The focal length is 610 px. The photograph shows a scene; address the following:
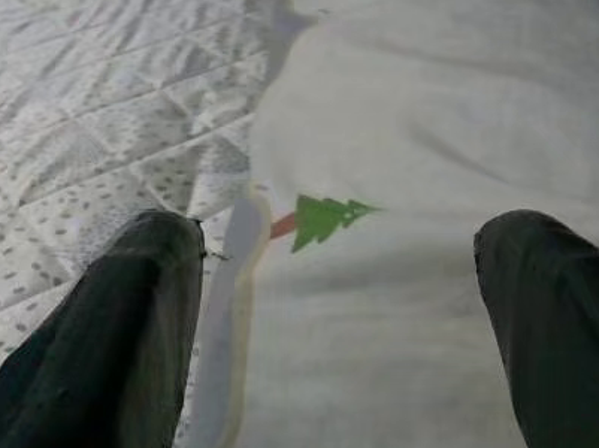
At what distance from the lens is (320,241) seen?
0.267 metres

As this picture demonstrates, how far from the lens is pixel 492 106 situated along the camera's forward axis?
0.288 m

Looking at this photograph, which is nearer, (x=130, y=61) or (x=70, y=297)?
(x=70, y=297)

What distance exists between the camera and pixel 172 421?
8.7 cm

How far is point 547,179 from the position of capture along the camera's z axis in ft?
0.830

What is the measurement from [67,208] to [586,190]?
39.2 cm

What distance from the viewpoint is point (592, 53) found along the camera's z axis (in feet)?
1.025

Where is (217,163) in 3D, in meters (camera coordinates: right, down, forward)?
(-0.074, -0.054, 0.541)

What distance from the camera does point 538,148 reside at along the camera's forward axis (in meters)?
0.265

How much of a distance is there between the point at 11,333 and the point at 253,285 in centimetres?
21.5

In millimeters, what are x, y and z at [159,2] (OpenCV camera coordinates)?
(-190, -299, 803)

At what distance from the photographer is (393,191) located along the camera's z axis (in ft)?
0.892

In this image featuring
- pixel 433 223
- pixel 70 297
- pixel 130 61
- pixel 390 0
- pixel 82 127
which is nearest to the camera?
pixel 70 297

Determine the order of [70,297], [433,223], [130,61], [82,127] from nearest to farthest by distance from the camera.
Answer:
[70,297] < [433,223] < [82,127] < [130,61]

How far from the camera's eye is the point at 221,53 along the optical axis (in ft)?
2.272

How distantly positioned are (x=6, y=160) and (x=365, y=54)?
35.7 centimetres

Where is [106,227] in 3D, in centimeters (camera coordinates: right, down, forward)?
(-15.2, 0.3, 47.7)

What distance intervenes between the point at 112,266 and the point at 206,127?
52.0 cm

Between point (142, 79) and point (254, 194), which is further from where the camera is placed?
point (142, 79)

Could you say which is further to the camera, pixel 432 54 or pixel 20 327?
pixel 20 327

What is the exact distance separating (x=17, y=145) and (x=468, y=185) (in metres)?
0.452

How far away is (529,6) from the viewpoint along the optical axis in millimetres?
351

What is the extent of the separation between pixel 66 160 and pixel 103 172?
4.2 cm
